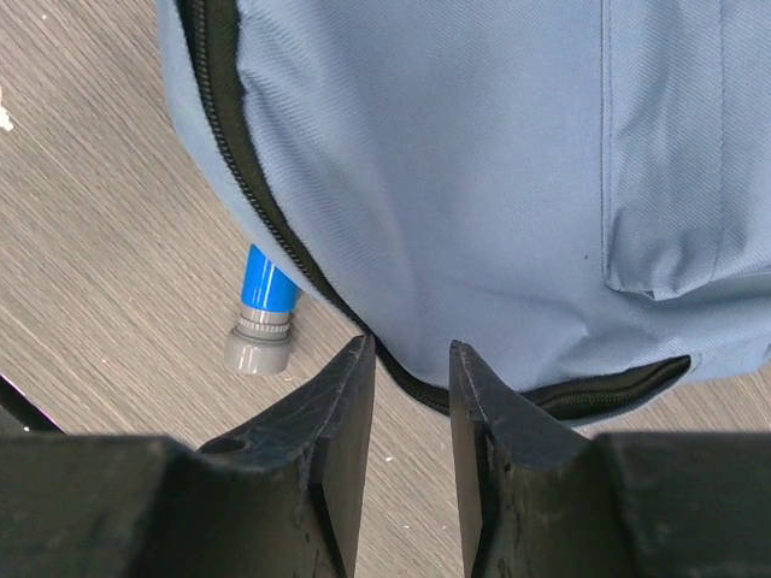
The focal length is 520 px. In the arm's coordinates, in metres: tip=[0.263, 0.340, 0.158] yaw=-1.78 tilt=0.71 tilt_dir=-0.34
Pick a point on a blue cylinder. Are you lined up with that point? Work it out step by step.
Blue cylinder: at (269, 289)
Where the gripper would land, going straight down: (403, 329)
Error right in the image ≈ -0.060 m
Error up in the image ≈ -0.002 m
Image right, in the arm's axes = (cos(yaw), sin(yaw)) = (cos(-1.78), sin(-1.78)) = (-0.208, -0.978)
Image up, in the arm's axes = (-sin(yaw), cos(yaw)) = (0.978, -0.208)
Move = error right × image right + error up × image up = -0.060 × (-0.208, -0.978) + (-0.002) × (0.978, -0.208) = (0.011, 0.059) m
Goal = tip + move = (0.263, 0.340) + (0.011, 0.059) = (0.274, 0.399) m
Distance to move = √(0.011² + 0.059²) = 0.060 m
Lined up (within 0.02 m)? 0.060 ≥ 0.02, so no
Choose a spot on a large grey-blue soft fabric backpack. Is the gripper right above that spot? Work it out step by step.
Large grey-blue soft fabric backpack: at (592, 186)
Where the gripper would land, going straight down: (403, 329)
Error right in the image ≈ 0.075 m
Error up in the image ≈ 0.047 m
Image right, in the arm's axes = (cos(yaw), sin(yaw)) = (cos(-1.78), sin(-1.78)) = (-0.208, -0.978)
Image up, in the arm's axes = (-sin(yaw), cos(yaw)) = (0.978, -0.208)
Move = error right × image right + error up × image up = 0.075 × (-0.208, -0.978) + 0.047 × (0.978, -0.208) = (0.030, -0.083) m
Goal = tip + move = (0.263, 0.340) + (0.030, -0.083) = (0.293, 0.257) m
Distance to move = √(0.030² + (-0.083)²) = 0.088 m
Lined up (within 0.02 m)? 0.088 ≥ 0.02, so no
